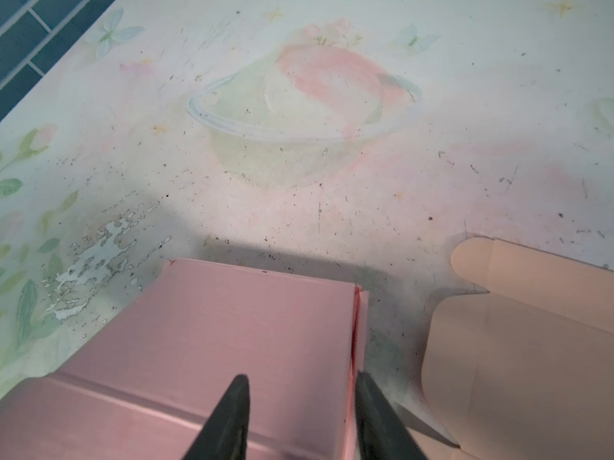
If this shot were displayed unmirrored, unlike a selfie preview, is the lid at pixel (240,328) on the right or left of the flat peach cardboard blank at pixel (546,356)? Left.
An arrow in the image starts at the lid at pixel (240,328) and ends at the flat peach cardboard blank at pixel (546,356). Ignoring vertical movement, which way does it point, right or left? Right.
